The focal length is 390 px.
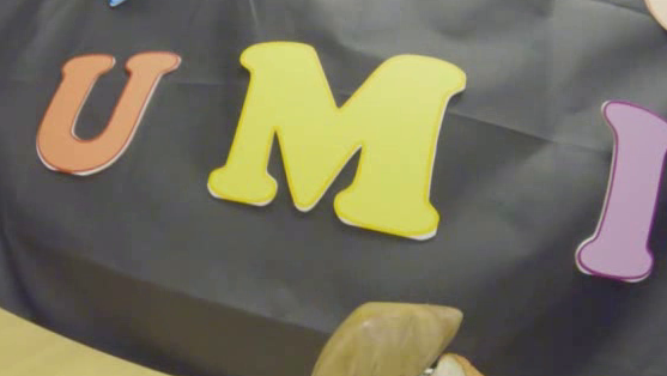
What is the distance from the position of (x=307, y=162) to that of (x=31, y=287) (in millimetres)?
644

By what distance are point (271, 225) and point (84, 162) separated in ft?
1.39

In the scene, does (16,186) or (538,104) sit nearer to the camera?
(538,104)

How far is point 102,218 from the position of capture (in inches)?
24.45

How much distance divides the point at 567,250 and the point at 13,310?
3.557ft

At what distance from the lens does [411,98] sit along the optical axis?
57.6 cm

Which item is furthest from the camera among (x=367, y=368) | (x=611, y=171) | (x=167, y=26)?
(x=167, y=26)

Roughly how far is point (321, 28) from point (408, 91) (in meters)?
0.21

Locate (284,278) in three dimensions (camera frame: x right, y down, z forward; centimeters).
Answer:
(-7.0, 14.4, 54.7)

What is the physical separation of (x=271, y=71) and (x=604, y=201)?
56.0 centimetres

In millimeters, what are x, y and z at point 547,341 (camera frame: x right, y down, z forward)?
(319, 230, 472)

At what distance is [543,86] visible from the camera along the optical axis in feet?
1.78

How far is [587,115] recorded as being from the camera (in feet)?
1.69

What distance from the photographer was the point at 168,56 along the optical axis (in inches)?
27.54

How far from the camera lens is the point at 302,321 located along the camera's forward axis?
1.734 feet

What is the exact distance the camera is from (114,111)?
0.68 metres

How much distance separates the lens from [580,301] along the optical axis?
469mm

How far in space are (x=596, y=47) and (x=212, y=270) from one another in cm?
77.4

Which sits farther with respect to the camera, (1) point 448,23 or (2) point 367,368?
(1) point 448,23

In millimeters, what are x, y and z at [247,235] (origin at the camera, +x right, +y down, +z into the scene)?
(-127, 76, 573)

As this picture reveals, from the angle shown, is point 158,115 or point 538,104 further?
point 158,115

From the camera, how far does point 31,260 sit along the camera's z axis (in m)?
0.64

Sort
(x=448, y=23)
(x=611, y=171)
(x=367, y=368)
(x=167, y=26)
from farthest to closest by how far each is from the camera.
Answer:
(x=167, y=26)
(x=448, y=23)
(x=611, y=171)
(x=367, y=368)
